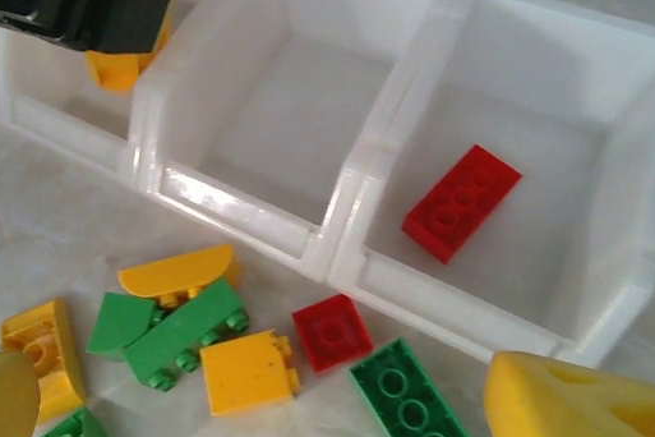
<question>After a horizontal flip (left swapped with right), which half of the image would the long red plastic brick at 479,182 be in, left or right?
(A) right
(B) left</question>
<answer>B</answer>
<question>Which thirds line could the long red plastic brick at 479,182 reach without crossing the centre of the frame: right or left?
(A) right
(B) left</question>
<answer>A</answer>
